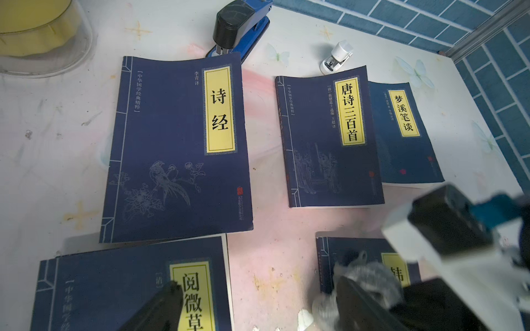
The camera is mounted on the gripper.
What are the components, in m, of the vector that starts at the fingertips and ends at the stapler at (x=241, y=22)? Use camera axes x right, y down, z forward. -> (-0.019, -0.210, 0.109)
